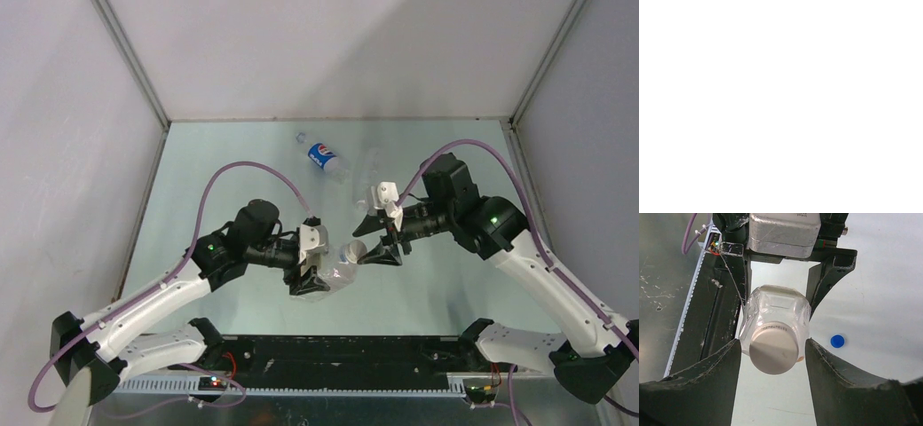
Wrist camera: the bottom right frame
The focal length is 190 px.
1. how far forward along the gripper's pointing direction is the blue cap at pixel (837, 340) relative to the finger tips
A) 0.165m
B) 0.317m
A
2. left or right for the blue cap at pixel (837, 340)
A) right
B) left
A
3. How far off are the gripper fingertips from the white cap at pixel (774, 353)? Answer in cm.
0.8cm
